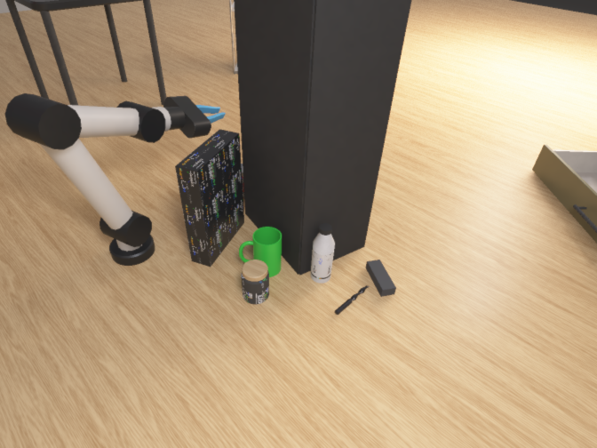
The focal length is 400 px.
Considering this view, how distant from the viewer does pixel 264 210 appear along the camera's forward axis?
111.0 cm

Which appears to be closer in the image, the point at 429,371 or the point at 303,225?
the point at 429,371

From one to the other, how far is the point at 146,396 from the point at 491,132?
5.521 ft

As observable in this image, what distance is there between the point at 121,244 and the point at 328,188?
1.810 feet

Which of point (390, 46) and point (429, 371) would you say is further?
point (429, 371)

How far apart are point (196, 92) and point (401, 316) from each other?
1550 millimetres

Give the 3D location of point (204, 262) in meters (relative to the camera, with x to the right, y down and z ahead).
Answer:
(-0.247, 0.102, 1.060)

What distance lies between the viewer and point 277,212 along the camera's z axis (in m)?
1.04

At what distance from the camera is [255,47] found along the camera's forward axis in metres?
0.87

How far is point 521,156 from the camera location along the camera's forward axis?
161.6cm

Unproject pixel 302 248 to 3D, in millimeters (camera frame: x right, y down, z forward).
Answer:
(9, 61, 995)

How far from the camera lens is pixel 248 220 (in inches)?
48.11

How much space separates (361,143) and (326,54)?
0.775 ft

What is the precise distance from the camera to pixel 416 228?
1225 millimetres

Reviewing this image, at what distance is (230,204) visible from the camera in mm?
1085

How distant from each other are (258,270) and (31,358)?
1.645ft

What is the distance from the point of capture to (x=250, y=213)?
1.21m

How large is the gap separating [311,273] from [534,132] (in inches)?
54.36

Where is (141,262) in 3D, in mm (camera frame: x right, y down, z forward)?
(-412, 102, 1060)

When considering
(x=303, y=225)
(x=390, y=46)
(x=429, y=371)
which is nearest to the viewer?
(x=390, y=46)

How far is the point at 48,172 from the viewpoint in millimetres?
1382

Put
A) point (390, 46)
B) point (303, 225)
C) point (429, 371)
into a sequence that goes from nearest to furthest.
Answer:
point (390, 46) → point (429, 371) → point (303, 225)

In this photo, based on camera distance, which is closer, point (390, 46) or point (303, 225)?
point (390, 46)
